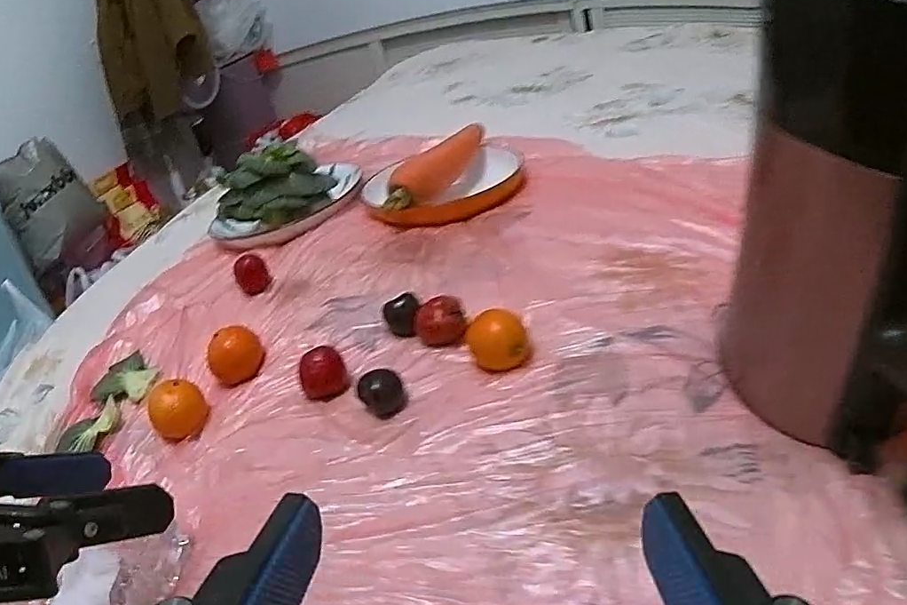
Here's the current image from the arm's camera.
- Suppose the orange located at <499, 346> is rotated so it points at the red apple located at <321, 366>. Does it then point left or right in the camera's view?
= left
- If the red apple located at <321, 366> started tipping sideways toward the orange located at <499, 346>, which side of the red apple located at <321, 366>, right or left as the camera sees it, would need a brace?
= right
